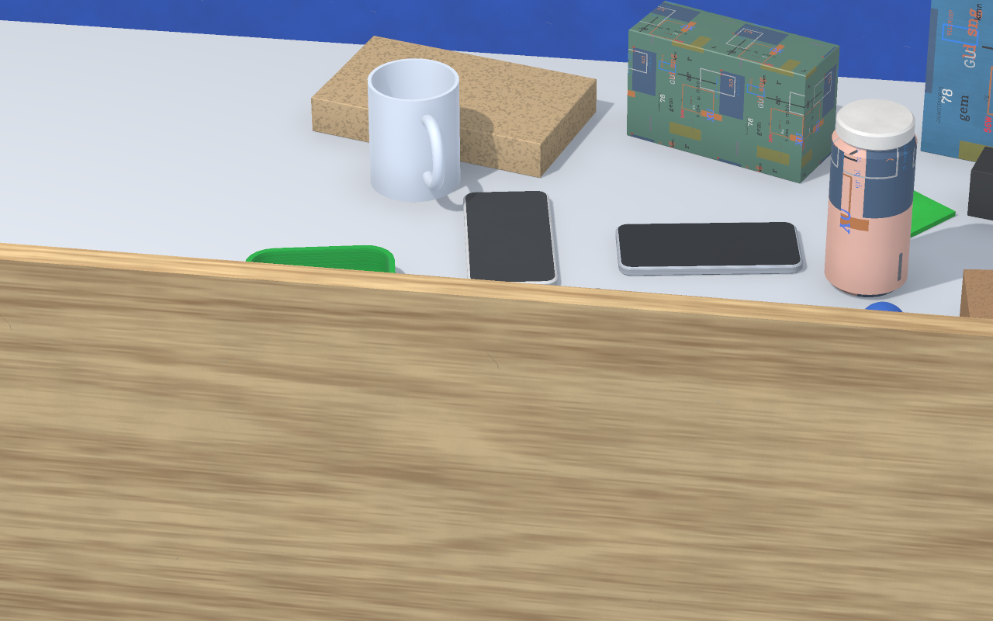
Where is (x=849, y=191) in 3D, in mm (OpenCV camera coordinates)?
(275, -93, 2528)

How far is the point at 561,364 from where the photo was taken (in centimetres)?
200.5

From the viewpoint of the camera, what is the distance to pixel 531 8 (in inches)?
121.30

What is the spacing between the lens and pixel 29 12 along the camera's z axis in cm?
316.8

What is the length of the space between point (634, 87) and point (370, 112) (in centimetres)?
24.0

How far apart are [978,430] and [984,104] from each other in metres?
0.797

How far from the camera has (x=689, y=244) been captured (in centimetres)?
263.4

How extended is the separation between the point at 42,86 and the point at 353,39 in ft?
1.194

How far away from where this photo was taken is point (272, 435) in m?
2.067

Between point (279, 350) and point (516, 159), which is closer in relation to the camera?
point (279, 350)

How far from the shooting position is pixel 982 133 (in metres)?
2.746

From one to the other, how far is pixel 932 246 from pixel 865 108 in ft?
0.549

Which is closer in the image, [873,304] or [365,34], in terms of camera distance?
[873,304]

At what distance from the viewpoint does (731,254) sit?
261.9cm

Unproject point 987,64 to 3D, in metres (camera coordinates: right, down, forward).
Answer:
(0.410, -0.206, 2.712)

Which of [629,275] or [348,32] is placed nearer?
[629,275]

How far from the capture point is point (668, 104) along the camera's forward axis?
108.93 inches
